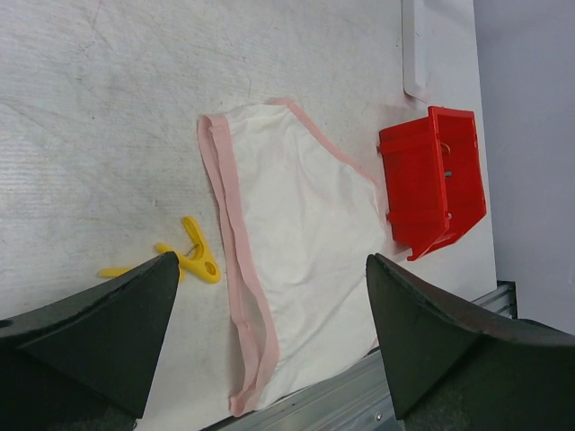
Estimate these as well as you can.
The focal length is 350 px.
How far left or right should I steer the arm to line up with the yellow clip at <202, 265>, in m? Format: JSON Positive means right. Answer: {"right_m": -0.060}
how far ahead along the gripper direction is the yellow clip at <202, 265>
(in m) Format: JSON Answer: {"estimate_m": 0.063}
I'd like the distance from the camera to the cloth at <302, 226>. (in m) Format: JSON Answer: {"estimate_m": 0.357}
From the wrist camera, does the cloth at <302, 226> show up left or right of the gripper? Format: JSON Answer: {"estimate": "right"}
